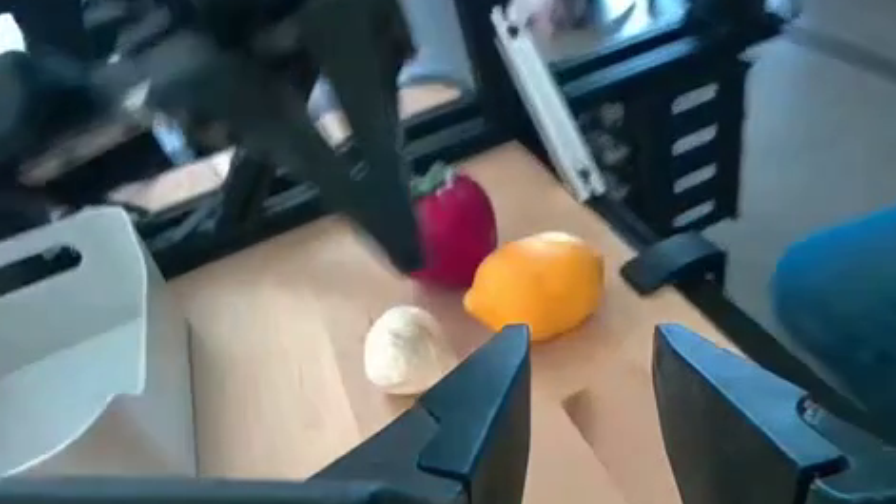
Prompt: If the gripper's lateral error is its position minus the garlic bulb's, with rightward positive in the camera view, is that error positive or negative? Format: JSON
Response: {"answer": "positive"}

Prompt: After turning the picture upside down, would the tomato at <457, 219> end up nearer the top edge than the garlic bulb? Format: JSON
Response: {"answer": "no"}

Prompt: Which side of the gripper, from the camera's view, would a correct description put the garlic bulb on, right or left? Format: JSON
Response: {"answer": "left"}

